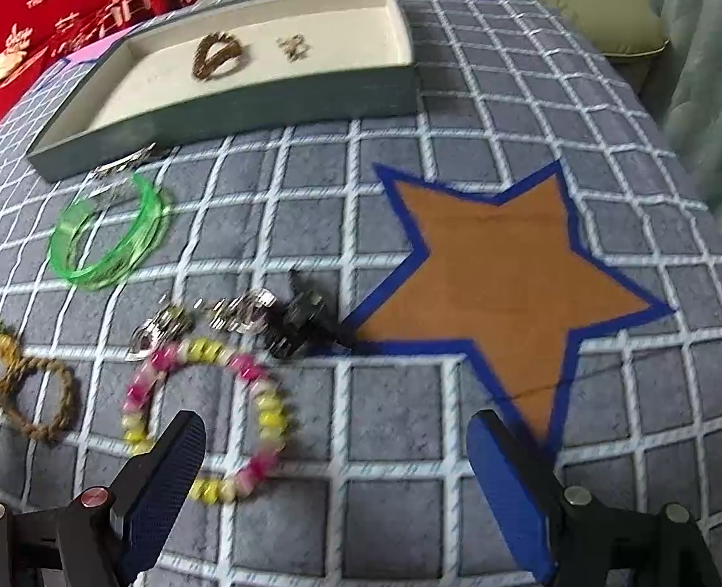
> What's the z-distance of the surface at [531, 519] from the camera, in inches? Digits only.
2.6
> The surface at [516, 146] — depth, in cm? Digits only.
19.9
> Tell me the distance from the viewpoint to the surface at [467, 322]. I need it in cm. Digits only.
15.0
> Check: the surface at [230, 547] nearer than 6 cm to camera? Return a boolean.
False
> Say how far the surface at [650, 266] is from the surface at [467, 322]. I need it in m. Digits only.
0.106
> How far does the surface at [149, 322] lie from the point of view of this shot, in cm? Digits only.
16.1
